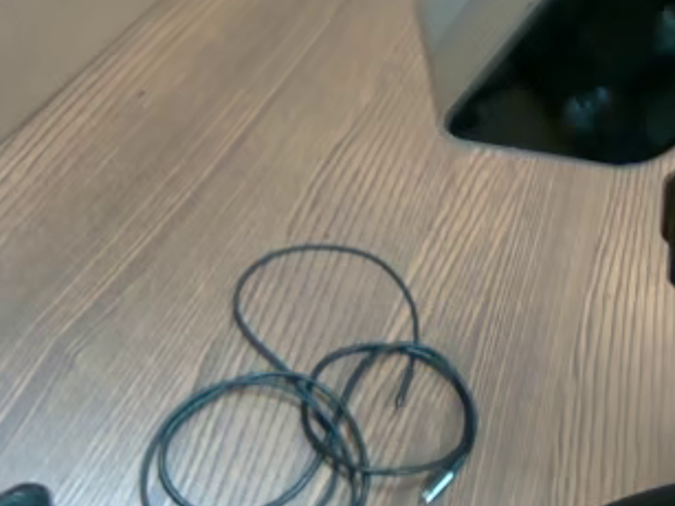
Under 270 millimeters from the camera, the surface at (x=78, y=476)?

No

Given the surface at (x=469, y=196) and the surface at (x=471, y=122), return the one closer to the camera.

The surface at (x=471, y=122)

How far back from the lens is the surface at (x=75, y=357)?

546 millimeters

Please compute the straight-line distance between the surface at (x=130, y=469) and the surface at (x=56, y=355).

107 millimeters

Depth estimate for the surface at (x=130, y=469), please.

501 millimeters

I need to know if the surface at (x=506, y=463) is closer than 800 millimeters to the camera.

Yes

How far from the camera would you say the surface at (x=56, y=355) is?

545 millimeters

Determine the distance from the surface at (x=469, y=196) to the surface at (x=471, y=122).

638 millimeters

